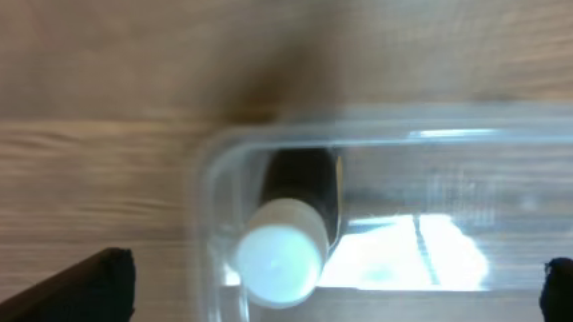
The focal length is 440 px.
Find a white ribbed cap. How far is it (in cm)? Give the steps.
Position in the image: (279, 257)
Endpoints: (262, 305), (300, 202)
Span in pixels = sqrt((300 - 262)^2 + (305 - 202)^2) = 110 px
Actual span ≈ 3.5 cm
Depth = focal length * actual span / span in pixels = 440 * 3.5 / 110 = 14.0 cm
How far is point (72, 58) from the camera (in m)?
0.242
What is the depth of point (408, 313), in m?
0.268
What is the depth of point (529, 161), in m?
0.247
